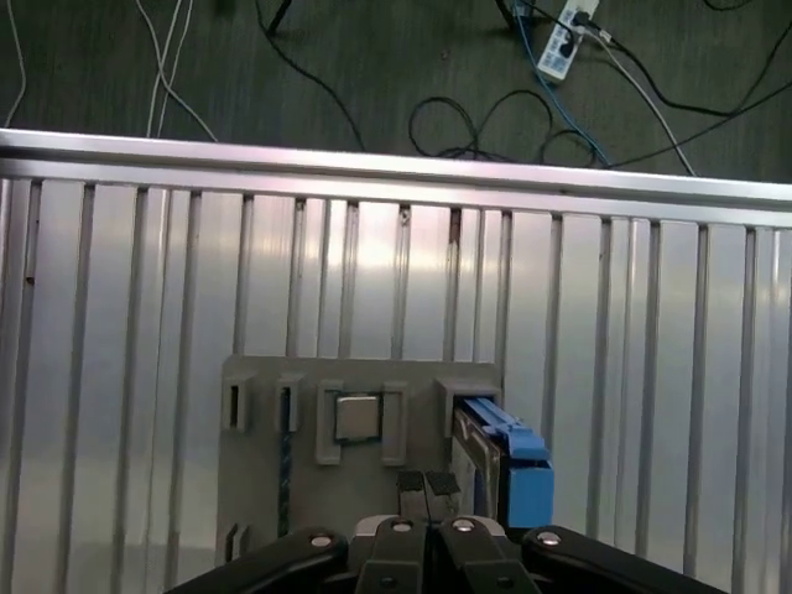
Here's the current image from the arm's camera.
Is the chip narrow enough to fit between the fingers when they open to 60mm? Format: JSON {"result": true}
The slim memory module stays put; if you carried the disk there, would you move it right or left across the image? Format: JSON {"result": "left"}
The disk is the goal; which way does the slim memory module move relative to the camera: farther or closer? Format: JSON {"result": "closer"}
